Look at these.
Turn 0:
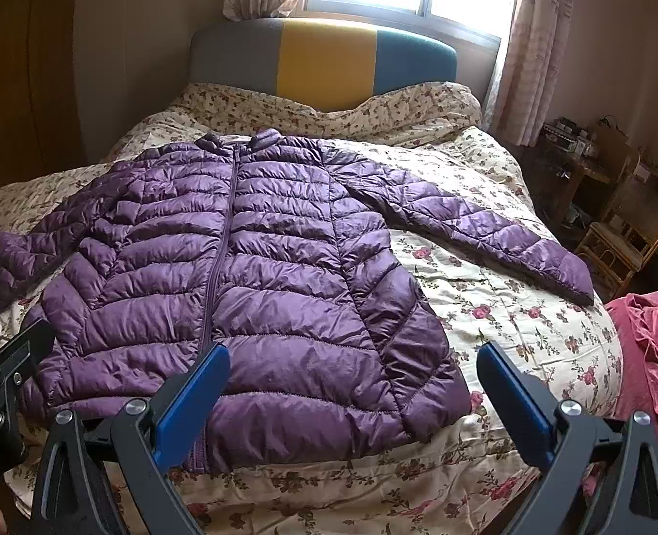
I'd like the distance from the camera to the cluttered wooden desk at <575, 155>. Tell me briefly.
Roughly 1.144 m from the viewpoint.
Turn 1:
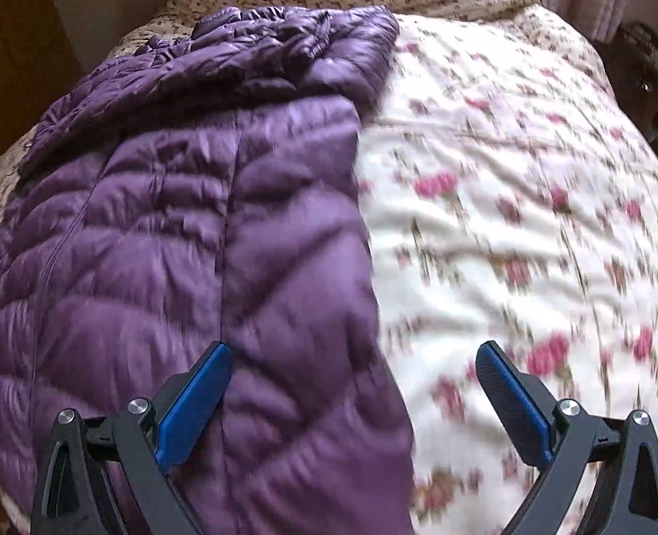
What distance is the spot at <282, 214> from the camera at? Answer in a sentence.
I'd say 0.130 m.
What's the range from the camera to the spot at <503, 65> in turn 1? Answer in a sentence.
The depth is 0.228 m.
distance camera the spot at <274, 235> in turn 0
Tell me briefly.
About 0.363 m from the camera.
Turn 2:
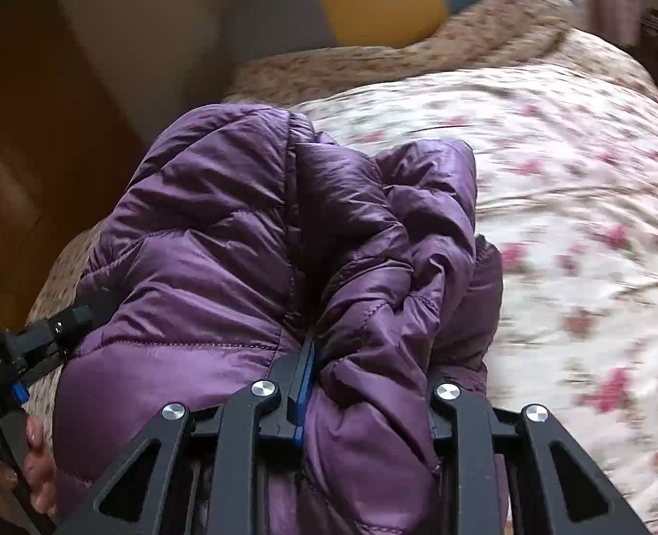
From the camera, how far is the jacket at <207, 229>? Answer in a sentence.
It's 0.118 m away.
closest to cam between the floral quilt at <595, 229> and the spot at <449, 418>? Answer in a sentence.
The spot at <449, 418> is nearer the lens.
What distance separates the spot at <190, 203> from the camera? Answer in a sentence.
It's roughly 0.117 m from the lens.
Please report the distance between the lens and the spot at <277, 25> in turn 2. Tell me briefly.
0.742 m or so.
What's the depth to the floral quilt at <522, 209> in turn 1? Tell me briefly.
0.147 m, roughly.
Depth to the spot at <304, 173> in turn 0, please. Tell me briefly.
Approximately 0.498 m.
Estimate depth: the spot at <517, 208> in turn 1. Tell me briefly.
Maybe 0.148 m.
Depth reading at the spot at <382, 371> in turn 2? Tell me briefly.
Close to 0.080 m.
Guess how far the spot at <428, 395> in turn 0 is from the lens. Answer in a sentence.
I'd say 0.210 m.
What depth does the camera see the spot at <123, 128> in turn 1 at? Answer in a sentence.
That's 0.200 m.
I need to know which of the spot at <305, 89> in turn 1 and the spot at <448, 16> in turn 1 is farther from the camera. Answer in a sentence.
The spot at <448, 16> in turn 1, it's more distant.
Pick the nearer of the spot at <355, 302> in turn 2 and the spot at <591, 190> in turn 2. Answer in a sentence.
The spot at <355, 302> in turn 2 is nearer.
